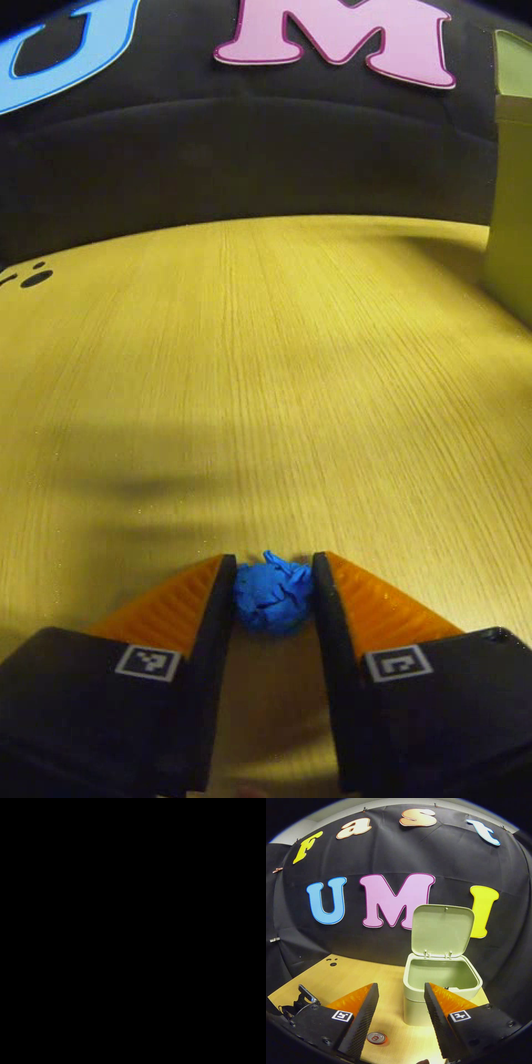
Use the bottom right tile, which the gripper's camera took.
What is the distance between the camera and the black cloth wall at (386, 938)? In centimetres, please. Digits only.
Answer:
65.3
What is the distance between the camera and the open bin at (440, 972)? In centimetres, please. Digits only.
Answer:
42.9
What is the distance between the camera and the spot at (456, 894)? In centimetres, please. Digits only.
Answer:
46.8
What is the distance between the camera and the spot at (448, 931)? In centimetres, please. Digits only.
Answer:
35.0
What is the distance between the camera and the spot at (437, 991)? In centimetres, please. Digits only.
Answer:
11.3
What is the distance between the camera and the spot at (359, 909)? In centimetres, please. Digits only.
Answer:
58.9
